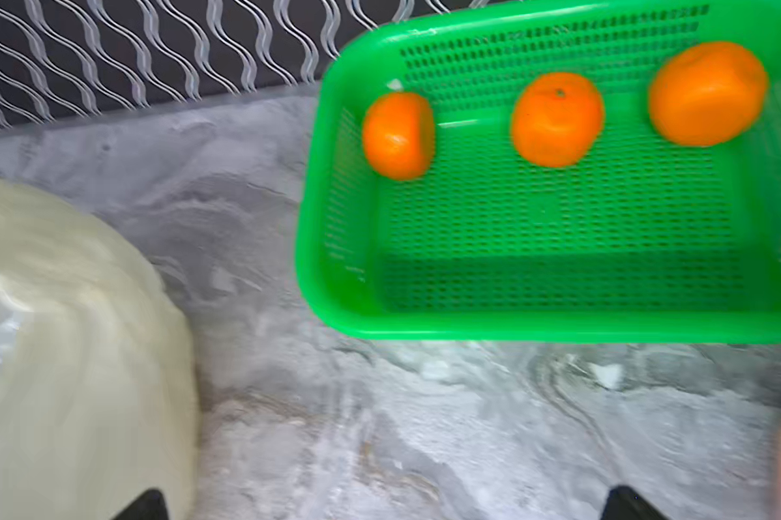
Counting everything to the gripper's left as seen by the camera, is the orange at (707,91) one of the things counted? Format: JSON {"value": "no"}
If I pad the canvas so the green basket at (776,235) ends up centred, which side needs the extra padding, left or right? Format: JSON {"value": "right"}
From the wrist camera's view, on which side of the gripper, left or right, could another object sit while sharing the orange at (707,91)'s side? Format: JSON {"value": "right"}
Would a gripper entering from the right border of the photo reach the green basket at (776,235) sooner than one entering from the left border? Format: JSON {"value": "yes"}
